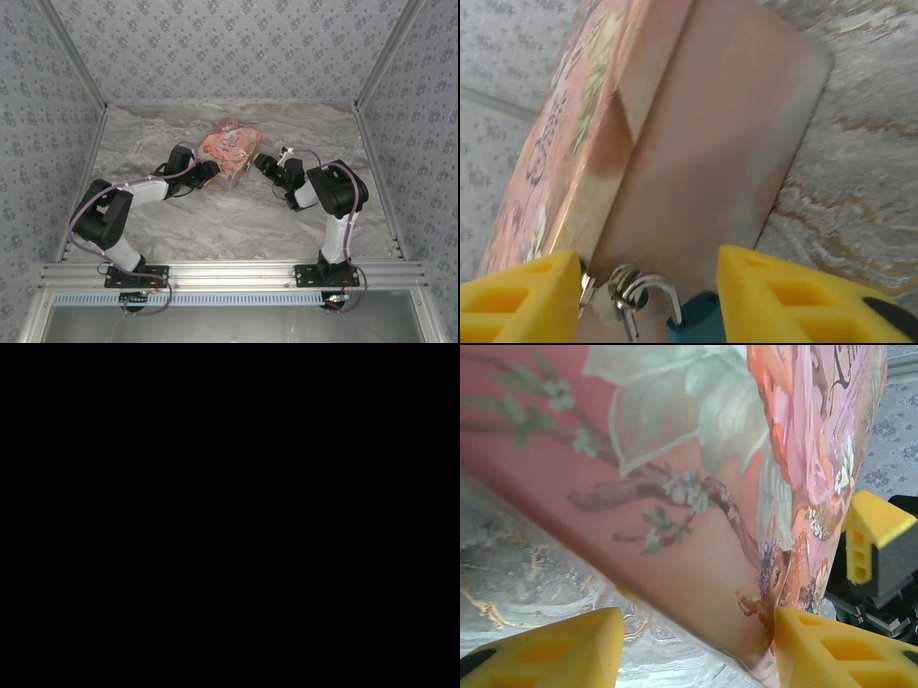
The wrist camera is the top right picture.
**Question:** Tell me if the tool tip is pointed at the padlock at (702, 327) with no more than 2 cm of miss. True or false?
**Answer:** False

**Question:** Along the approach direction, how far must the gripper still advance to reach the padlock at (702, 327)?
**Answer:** The padlock at (702, 327): 0.8 cm.

